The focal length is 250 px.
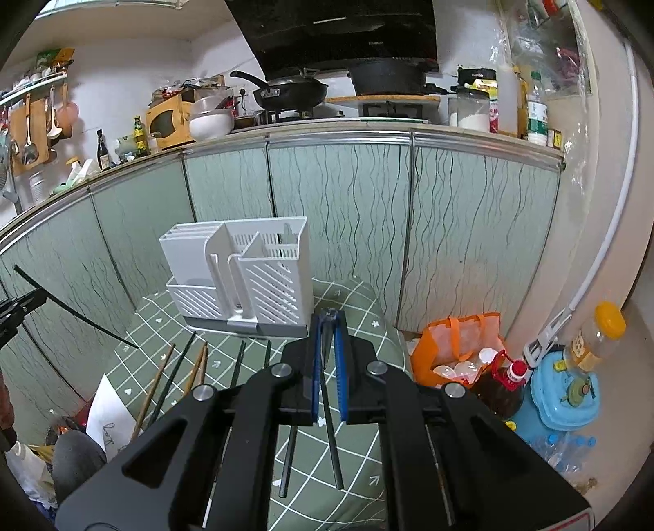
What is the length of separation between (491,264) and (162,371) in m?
0.84

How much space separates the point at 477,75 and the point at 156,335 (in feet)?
3.97

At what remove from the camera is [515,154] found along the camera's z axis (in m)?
0.46

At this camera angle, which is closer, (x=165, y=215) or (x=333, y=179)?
(x=333, y=179)

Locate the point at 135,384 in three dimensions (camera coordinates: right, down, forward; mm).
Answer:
(-325, 212, 301)

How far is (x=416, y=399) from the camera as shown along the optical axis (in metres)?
0.06

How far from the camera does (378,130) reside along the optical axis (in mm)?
593

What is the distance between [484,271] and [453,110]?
502 millimetres

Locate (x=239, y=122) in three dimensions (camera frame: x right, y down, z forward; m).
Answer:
(-0.372, -0.607, 0.929)

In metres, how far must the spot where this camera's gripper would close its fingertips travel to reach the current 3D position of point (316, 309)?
0.35

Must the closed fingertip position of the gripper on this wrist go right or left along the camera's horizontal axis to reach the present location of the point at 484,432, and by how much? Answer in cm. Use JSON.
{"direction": "right", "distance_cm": 4.5}

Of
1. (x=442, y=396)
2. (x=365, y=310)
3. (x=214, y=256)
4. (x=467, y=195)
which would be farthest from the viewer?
(x=467, y=195)

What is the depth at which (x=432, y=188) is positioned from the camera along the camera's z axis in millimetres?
601

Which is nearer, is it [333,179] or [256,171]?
[333,179]

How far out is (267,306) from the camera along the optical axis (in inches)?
14.31

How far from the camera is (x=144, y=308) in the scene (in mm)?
464

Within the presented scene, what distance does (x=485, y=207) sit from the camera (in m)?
0.56

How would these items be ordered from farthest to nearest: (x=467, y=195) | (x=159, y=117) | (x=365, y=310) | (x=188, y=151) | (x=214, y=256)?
(x=159, y=117) > (x=188, y=151) > (x=467, y=195) > (x=365, y=310) > (x=214, y=256)

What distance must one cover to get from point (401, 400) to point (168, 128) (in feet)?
4.92

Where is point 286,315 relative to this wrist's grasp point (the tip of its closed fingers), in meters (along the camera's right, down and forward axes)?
(-0.059, 0.045, 0.246)

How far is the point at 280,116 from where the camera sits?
102.5cm

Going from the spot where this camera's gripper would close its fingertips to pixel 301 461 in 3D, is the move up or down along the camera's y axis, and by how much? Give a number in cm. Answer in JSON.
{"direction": "down", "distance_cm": 20.2}

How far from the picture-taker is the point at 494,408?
418 millimetres

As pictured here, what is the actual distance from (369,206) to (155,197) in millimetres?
821

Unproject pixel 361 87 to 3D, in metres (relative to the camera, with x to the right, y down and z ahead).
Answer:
(0.135, -0.645, 0.763)

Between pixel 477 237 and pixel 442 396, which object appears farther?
pixel 477 237

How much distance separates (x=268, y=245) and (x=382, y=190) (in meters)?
0.41
